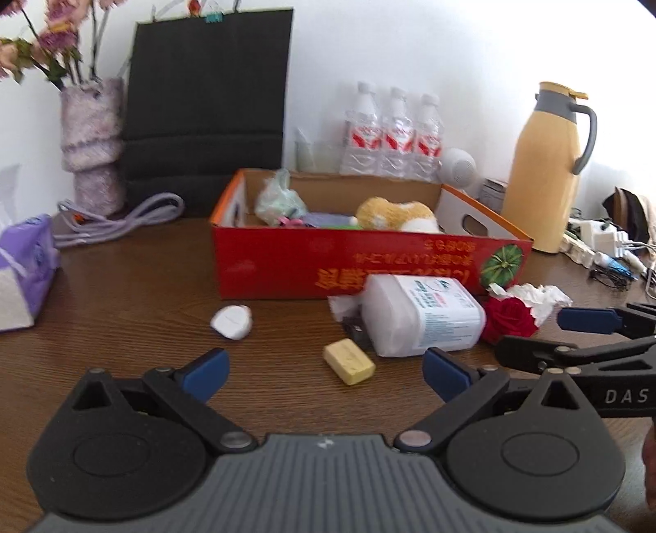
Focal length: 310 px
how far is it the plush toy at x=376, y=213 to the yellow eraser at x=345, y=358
21.8 centimeters

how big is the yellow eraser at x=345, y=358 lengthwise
3.4 centimeters

